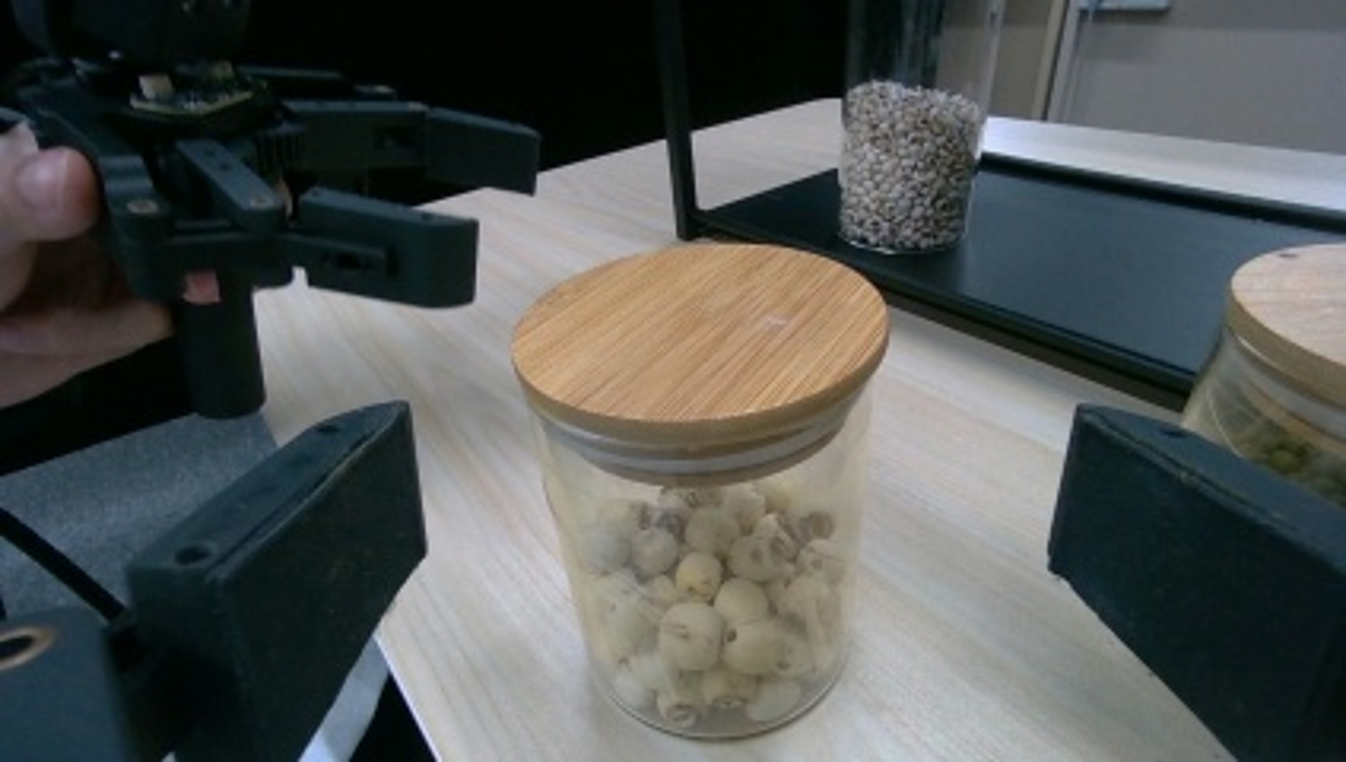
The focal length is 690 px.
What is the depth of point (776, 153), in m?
0.541
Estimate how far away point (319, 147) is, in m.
0.246
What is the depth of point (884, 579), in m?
0.184
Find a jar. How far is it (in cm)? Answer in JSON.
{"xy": [703, 490], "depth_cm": 11.2}
